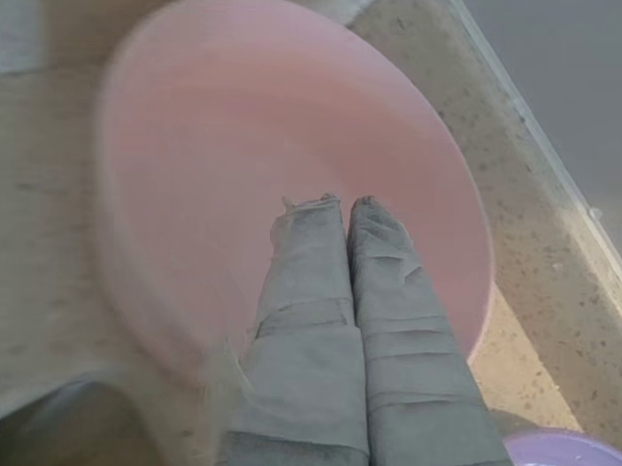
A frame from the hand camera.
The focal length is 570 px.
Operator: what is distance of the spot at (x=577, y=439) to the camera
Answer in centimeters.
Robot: 20.8
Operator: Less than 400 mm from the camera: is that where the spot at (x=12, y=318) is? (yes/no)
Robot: Yes
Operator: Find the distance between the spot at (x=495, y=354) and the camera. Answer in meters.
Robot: 0.251
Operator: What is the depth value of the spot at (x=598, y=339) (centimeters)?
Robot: 24.5
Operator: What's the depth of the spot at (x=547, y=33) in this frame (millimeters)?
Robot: 234
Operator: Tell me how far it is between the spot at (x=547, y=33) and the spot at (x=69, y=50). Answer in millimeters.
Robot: 182
